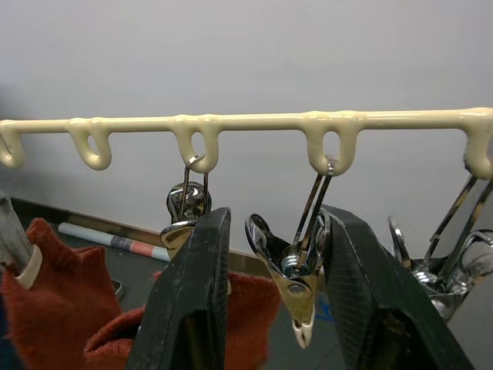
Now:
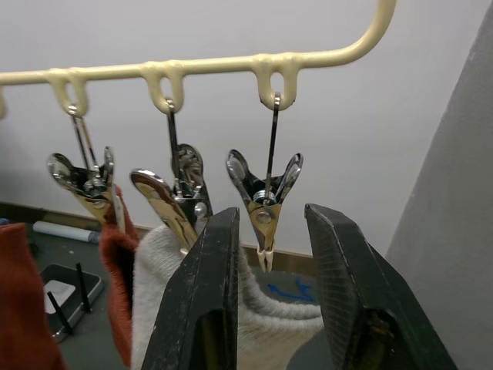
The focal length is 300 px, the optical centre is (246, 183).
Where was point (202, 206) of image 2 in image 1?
moved
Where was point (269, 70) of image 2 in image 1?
moved
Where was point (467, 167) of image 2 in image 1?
out of view
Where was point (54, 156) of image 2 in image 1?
moved
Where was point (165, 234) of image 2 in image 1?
moved
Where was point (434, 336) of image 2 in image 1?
on the gripper
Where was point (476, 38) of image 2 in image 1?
out of view
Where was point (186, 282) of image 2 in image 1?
on the gripper
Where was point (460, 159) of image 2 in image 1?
out of view
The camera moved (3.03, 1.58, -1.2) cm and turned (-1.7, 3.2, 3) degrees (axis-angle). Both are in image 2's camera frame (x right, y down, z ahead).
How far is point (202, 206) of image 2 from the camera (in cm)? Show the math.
Same point in image 1: it moved, so can't triangulate
Estimated depth: about 14.3 cm
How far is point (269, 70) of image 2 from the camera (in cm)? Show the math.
Same point in image 1: it moved, so can't triangulate
Estimated depth: about 15.2 cm
